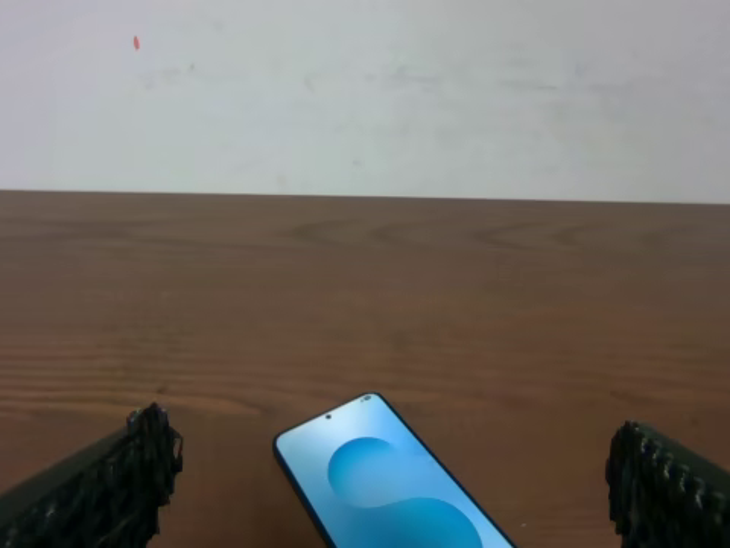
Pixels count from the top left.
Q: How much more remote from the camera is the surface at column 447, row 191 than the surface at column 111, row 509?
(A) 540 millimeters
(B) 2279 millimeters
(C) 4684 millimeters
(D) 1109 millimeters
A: A
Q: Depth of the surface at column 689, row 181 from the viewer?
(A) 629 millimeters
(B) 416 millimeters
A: A
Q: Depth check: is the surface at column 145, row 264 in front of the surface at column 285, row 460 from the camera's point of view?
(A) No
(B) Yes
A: A
